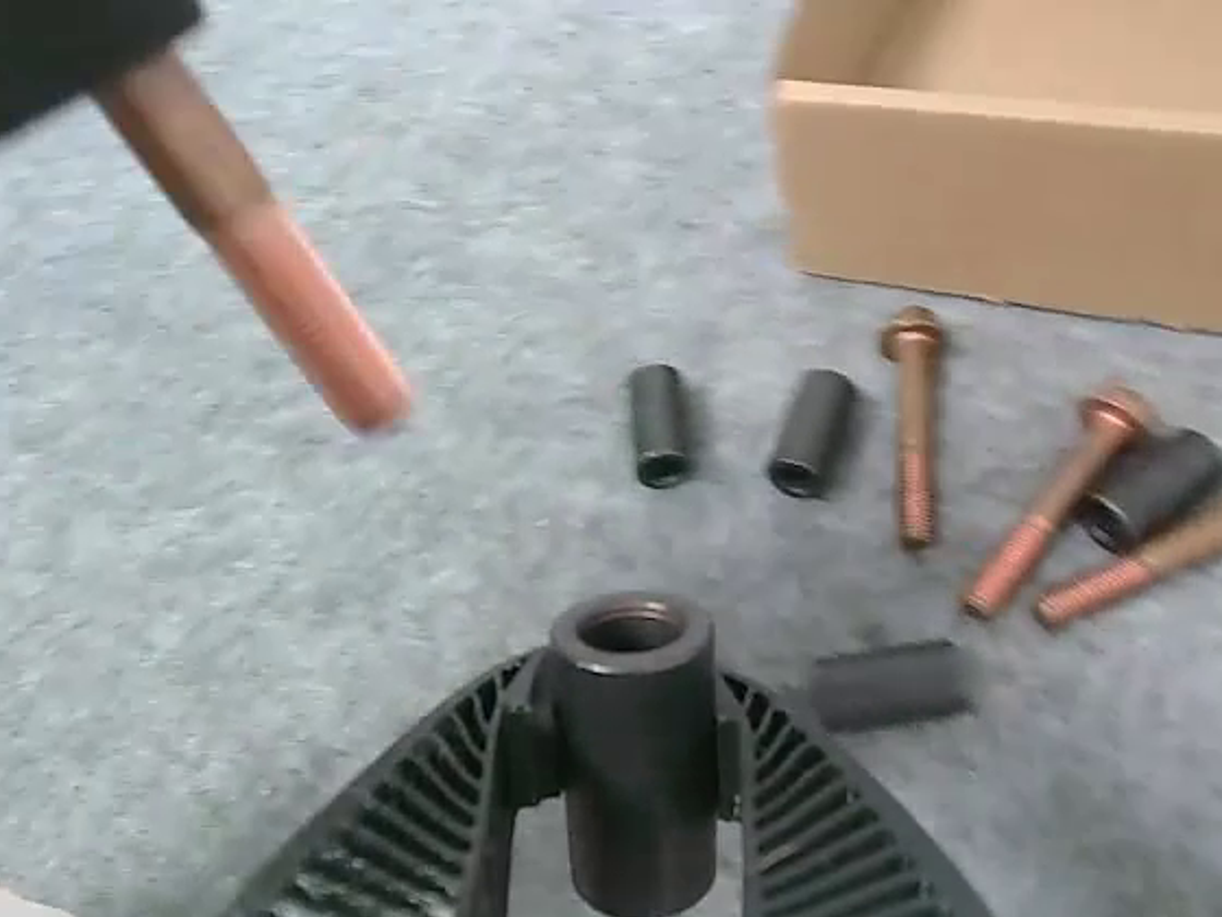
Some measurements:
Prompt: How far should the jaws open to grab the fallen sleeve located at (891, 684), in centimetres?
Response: 1.8

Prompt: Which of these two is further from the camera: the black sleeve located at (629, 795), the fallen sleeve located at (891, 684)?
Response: fallen sleeve

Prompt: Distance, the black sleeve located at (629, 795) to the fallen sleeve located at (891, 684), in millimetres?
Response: 124

